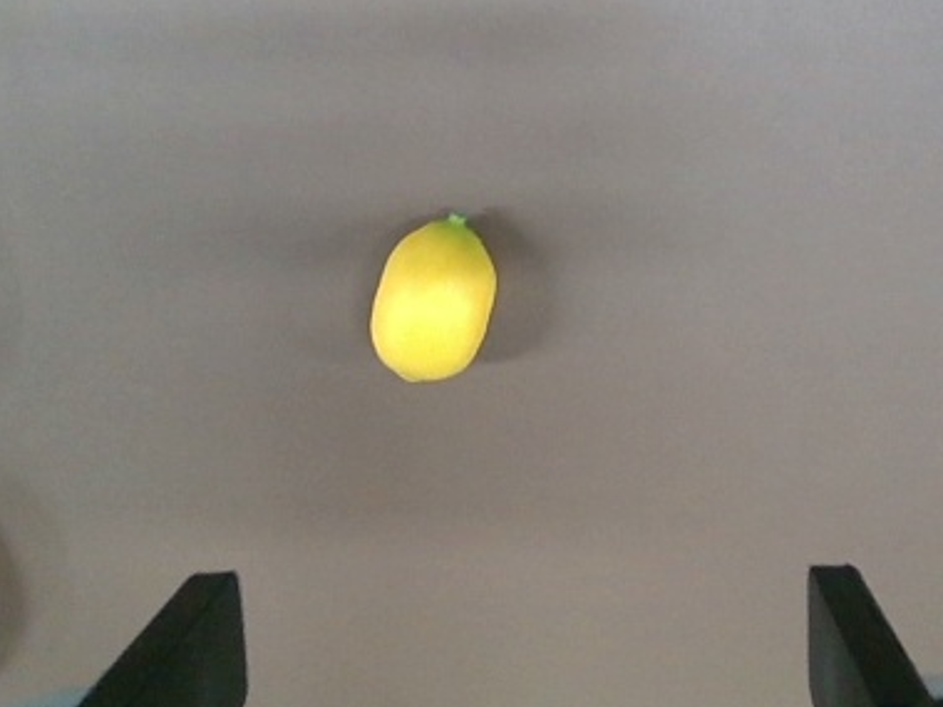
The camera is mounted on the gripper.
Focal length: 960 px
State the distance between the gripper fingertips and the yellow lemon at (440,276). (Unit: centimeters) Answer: 32.3
